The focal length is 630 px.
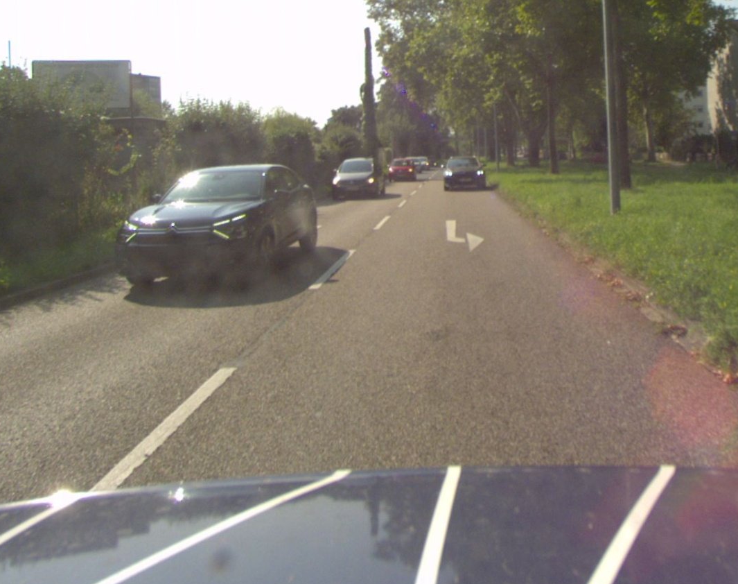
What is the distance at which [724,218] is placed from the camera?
9.58 meters

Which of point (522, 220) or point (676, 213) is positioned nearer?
point (676, 213)

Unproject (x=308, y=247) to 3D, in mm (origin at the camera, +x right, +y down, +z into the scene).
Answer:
(-932, -778, 10982)

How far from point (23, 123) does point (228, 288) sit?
16.1 feet

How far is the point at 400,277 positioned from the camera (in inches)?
354

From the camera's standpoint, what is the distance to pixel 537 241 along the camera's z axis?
11.0m

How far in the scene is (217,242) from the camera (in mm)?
7958

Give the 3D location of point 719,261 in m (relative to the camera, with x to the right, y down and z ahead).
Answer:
(4.04, -0.30, 6.83)

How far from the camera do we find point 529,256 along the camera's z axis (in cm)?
951

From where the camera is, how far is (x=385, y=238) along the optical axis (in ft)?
42.3

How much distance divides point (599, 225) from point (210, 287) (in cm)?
605

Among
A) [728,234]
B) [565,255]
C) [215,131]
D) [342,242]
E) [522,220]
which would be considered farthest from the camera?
[215,131]

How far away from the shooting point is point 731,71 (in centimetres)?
6104

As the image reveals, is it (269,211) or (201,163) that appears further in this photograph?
(201,163)

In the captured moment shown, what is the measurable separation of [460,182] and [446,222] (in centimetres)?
1129

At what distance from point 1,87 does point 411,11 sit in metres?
37.3

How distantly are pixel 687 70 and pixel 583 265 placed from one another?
56755 mm

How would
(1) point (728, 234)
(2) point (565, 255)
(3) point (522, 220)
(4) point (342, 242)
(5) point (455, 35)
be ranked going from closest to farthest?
(1) point (728, 234), (2) point (565, 255), (4) point (342, 242), (3) point (522, 220), (5) point (455, 35)

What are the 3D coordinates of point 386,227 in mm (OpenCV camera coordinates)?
(505, -1542, 14981)

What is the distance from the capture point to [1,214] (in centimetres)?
1058

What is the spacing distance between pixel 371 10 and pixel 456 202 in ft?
91.8

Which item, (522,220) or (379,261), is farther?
(522,220)

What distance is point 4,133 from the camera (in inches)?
410
